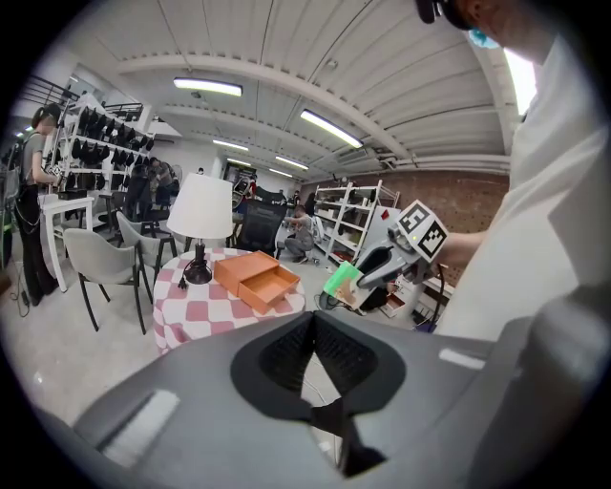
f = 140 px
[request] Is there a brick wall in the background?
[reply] Yes, there is.
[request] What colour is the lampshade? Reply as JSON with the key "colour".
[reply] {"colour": "white"}
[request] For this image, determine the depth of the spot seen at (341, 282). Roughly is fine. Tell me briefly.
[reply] Depth: 1 foot.
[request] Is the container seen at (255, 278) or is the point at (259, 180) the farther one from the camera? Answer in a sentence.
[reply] I think the point at (259, 180).
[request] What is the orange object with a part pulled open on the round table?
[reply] A box with a drawer
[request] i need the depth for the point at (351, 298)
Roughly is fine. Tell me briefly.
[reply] Approximately 1 foot.
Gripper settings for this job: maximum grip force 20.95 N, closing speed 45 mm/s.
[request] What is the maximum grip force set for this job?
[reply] The maximum grip force is 20.95 N.
